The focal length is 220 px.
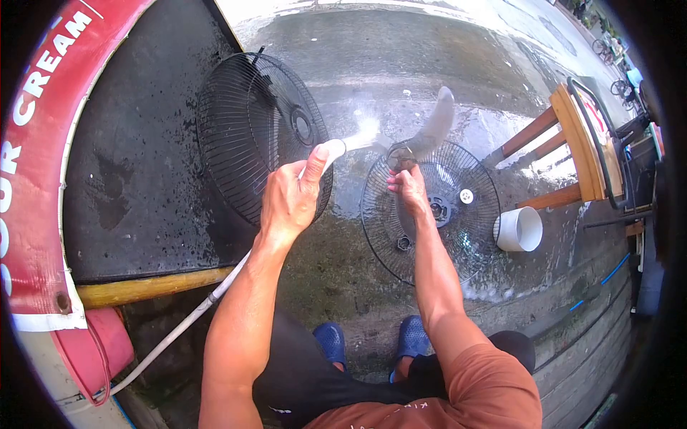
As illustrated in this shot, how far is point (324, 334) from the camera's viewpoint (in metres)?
0.614

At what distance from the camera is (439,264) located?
39.6 centimetres

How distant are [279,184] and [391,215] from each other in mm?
515

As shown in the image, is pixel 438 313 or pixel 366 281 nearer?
pixel 438 313

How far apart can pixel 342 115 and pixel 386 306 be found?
27.82 inches

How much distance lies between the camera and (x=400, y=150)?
1.740ft

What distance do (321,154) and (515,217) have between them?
647mm

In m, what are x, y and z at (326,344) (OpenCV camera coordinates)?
(-0.023, 0.409, 0.594)

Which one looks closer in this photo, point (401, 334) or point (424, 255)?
point (424, 255)

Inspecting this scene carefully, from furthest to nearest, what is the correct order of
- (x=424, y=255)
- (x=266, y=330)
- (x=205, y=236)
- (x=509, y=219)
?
(x=509, y=219), (x=424, y=255), (x=205, y=236), (x=266, y=330)

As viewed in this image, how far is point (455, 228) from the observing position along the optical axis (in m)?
0.679

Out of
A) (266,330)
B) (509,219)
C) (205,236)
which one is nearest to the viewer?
(266,330)

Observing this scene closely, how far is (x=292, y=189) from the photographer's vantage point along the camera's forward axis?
272 millimetres

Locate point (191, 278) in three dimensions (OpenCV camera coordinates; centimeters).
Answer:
(-19.2, 9.0, 24.3)

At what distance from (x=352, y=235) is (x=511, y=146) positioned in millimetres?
812

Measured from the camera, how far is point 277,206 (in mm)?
276

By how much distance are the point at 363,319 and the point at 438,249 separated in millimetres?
395

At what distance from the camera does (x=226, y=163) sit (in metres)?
0.343

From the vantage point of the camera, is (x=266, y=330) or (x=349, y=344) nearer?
(x=266, y=330)

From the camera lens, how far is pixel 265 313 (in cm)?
25.2

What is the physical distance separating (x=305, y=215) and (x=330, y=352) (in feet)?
1.699

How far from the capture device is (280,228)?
0.271m

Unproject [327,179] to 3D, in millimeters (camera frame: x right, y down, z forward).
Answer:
(-20, -107, 717)
